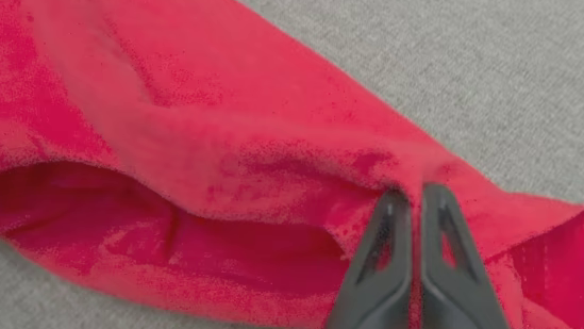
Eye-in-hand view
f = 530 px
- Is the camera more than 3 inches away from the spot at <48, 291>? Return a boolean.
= true
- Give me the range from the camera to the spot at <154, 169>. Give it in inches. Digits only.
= 4.8
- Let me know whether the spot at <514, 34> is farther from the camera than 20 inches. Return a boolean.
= false
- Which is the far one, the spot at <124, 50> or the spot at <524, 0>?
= spot at <524, 0>
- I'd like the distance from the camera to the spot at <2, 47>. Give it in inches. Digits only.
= 5.9
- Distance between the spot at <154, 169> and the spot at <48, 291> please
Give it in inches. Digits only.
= 2.7
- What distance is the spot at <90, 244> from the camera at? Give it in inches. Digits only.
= 6.0
